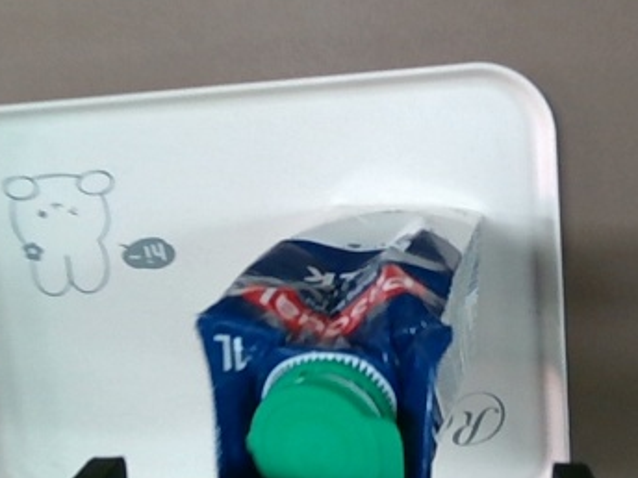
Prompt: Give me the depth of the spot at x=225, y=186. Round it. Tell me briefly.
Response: Maybe 36 centimeters.

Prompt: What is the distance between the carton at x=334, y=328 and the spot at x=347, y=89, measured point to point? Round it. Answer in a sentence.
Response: That's roughly 20 centimeters.

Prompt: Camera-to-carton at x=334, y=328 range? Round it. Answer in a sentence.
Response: It's roughly 16 centimeters from the lens.

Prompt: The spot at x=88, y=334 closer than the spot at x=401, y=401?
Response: no

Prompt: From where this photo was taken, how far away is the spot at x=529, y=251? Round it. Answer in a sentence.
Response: It's about 33 centimeters away.

